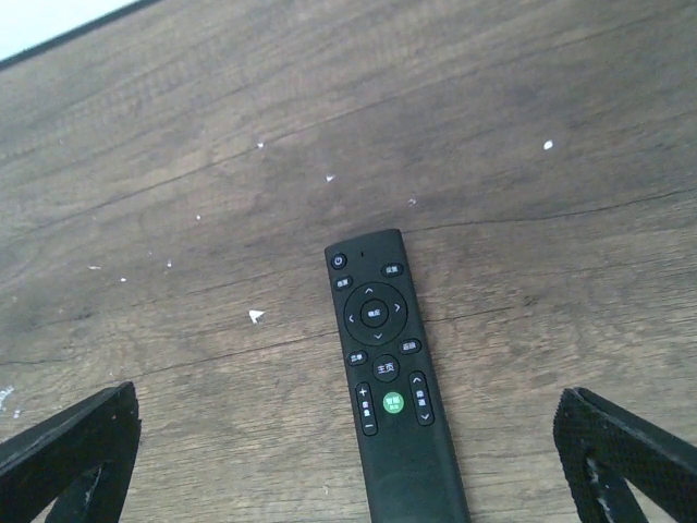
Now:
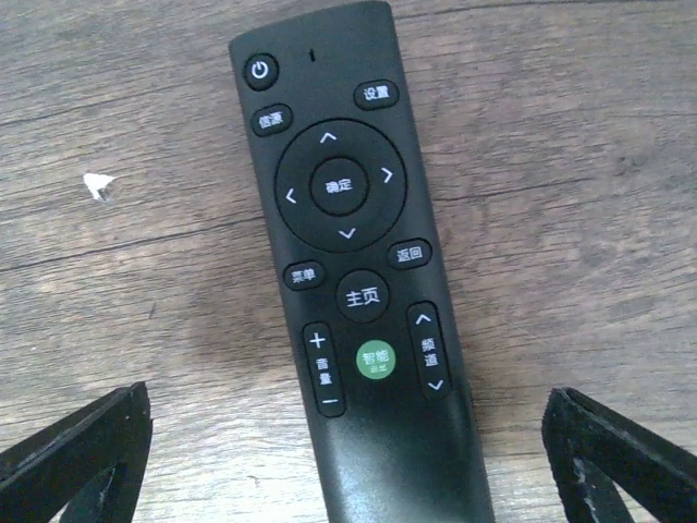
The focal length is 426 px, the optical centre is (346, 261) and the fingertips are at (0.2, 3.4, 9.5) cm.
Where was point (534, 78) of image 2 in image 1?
[476, 258]
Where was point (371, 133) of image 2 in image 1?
[389, 288]
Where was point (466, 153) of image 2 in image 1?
[443, 296]
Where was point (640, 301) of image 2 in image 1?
[548, 375]
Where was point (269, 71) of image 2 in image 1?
[342, 261]
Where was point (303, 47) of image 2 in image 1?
[358, 250]
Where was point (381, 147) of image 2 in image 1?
[394, 294]
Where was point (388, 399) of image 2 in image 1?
[400, 425]
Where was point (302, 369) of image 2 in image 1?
[355, 409]
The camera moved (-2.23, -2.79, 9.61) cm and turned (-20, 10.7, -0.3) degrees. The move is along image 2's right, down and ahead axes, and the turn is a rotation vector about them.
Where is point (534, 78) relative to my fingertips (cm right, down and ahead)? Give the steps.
Same point in image 1: (476, 258)
Lens distortion: small
Without the rotation = (476, 258) rotated by (20, -10.7, 0.3) degrees = (398, 106)
Parallax in x = 398 - 534 = -136 px
Pixels from centre = 398 - 346 = 52 px
Depth = (focal length * move right - pixels from centre * move ahead) / parallax = (426 * (-2.23) - 52 * 9.61) / (-136) = (-949.98 - 499.72) / (-136) = -1449.7 / (-136) = 10.7 cm
Right of the camera = (x - centre x) * depth / focal length = (534 - 346) * 10.7 / 426 = 4.7 cm
Down from the camera = (y - centre y) * depth / focal length = (78 - 261) * 10.7 / 426 = -4.6 cm
Offset = (right, down, depth) - fingertips = (4.7, -4.6, 10.7) - (0.2, 3.4, 9.5) = (4.5, -8.0, 1.2) cm
Between the fingers? no
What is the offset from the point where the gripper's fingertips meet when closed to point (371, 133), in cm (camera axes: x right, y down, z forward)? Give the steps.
Same point in image 1: (389, 288)
Lens distortion: small
Without the rotation = (389, 288) rotated by (20, -10.7, 0.3) degrees = (309, 135)
Parallax in x = 309 - 371 = -62 px
Pixels from centre = 309 - 346 = -37 px
Depth = (focal length * move right - pixels from centre * move ahead) / parallax = (426 * (-2.23) - (-37) * 9.61) / (-62) = (-949.98 - (-355.57)) / (-62) = -594.41 / (-62) = 9.6 cm
Right of the camera = (x - centre x) * depth / focal length = (371 - 346) * 9.6 / 426 = 0.6 cm
Down from the camera = (y - centre y) * depth / focal length = (133 - 261) * 9.6 / 426 = -2.9 cm
Offset = (right, down, depth) - fingertips = (0.6, -2.9, 9.6) - (0.2, 3.4, 9.5) = (0.4, -6.3, 0.1) cm
Between the fingers? no
